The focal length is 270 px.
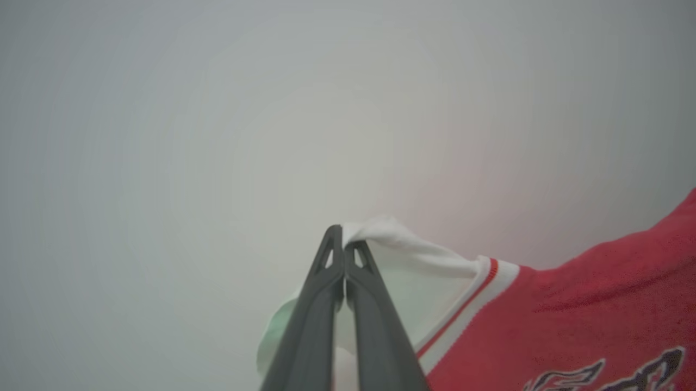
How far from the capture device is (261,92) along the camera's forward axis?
10.48 inches

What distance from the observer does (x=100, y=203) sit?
0.244m

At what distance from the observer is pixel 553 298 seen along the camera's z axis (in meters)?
0.196

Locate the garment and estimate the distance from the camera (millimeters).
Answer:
(576, 315), 193 millimeters

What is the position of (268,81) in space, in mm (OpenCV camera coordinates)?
(-78, -106, 266)

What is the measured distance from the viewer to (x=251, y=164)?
269 millimetres

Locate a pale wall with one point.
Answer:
(218, 108)

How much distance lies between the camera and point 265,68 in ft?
0.872

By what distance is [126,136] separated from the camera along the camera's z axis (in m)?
0.248

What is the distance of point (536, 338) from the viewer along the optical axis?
0.196 meters

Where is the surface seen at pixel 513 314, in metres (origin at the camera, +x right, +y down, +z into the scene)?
(0.126, 0.097, 0.197)

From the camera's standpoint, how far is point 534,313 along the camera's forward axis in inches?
7.81
